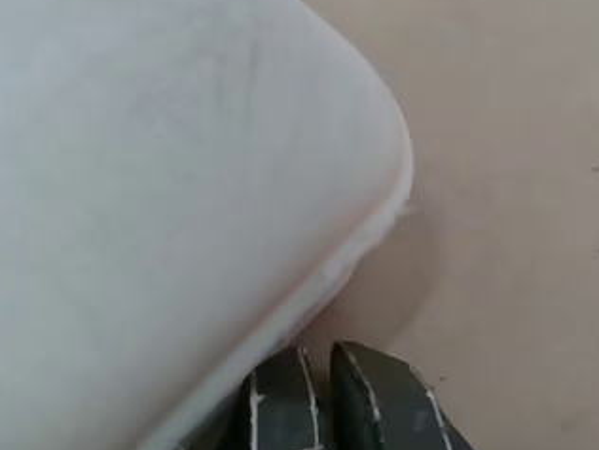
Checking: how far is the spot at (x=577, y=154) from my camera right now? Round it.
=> 0.13 m
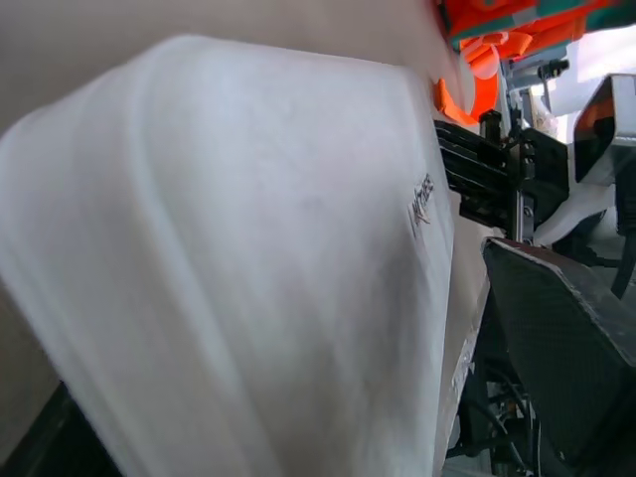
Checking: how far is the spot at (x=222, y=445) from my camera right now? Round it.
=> 0.06 m
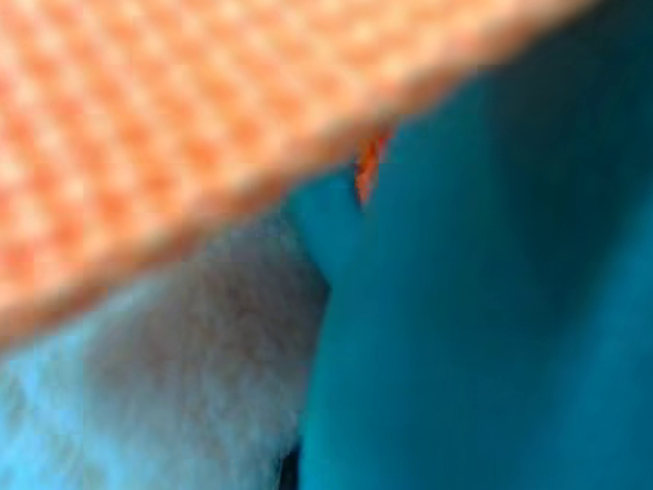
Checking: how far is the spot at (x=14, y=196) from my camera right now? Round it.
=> 0.03 m
